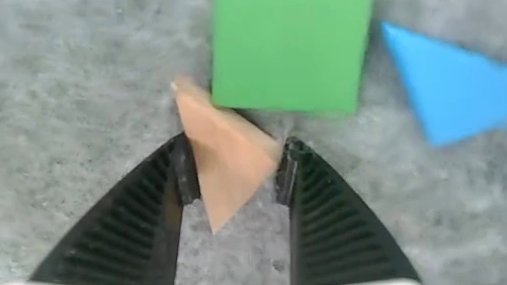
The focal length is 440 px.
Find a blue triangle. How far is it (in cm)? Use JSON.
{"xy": [459, 92], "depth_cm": 10.8}
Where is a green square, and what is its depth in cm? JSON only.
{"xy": [293, 39], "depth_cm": 10.7}
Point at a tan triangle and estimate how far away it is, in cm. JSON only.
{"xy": [222, 181], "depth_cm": 12.1}
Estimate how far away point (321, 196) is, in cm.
10.4
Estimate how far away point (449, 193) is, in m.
0.130
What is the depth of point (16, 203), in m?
0.146
